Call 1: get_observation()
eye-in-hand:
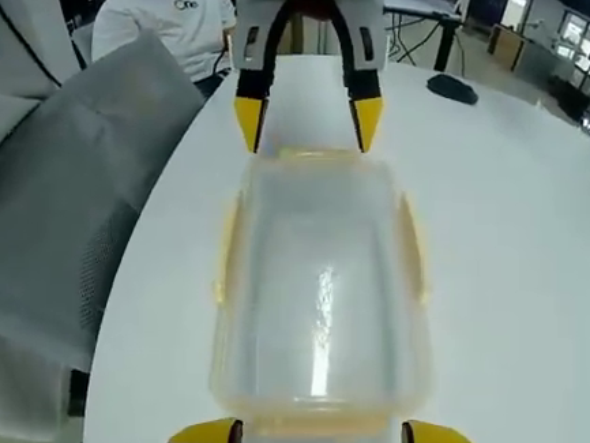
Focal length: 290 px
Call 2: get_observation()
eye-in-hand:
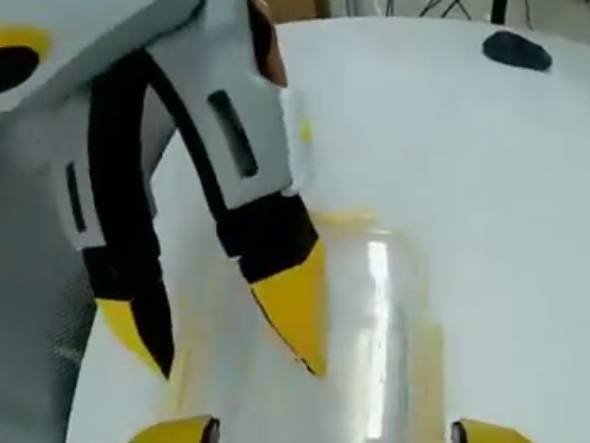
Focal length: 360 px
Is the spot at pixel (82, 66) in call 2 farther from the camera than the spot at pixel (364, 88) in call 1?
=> No
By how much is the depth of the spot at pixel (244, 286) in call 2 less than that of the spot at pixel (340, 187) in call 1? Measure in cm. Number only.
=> 4.3
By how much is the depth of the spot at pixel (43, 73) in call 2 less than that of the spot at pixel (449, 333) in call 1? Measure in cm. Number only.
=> 11.5
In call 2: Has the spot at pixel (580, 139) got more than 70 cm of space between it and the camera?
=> No
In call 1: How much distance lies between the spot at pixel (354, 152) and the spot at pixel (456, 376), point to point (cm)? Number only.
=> 26.4
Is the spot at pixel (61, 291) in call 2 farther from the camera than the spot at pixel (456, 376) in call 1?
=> Yes
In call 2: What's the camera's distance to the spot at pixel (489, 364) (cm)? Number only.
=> 18.7
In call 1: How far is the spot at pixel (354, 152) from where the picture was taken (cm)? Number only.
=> 33.5
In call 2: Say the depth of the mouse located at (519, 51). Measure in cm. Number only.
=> 37.7
